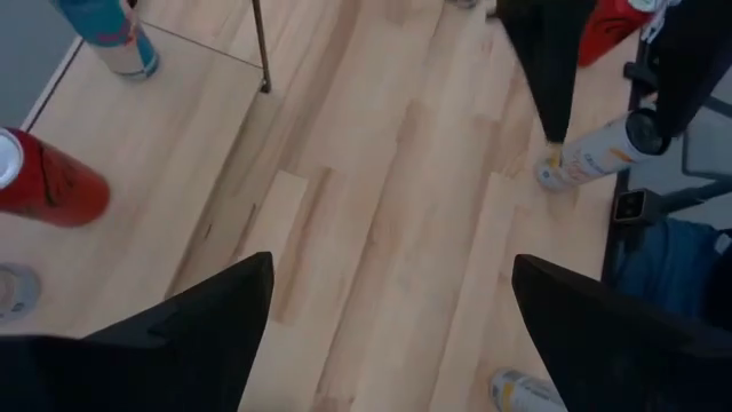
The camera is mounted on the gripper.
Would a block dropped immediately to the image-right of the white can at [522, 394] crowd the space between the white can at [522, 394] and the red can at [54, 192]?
No
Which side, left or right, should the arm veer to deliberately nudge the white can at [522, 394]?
Right
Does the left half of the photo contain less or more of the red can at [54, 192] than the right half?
More
